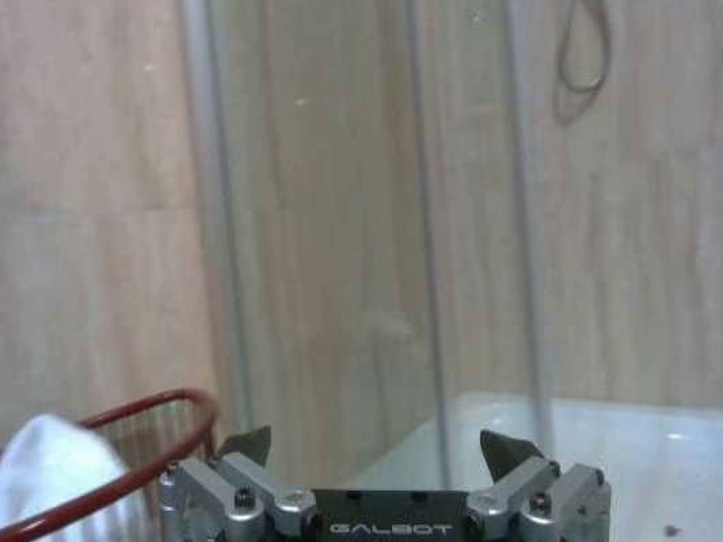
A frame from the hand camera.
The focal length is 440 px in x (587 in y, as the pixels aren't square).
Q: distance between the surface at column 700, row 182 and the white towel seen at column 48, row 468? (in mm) Straight line: 1297 mm.
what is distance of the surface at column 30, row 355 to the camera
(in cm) Its depth is about 51.8 cm.
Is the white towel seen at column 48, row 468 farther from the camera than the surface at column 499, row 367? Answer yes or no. no
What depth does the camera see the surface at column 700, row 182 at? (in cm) 103.6 cm.
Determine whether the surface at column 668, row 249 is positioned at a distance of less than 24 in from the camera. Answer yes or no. no
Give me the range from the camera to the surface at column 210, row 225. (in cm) I'd estimate 71.5 cm.
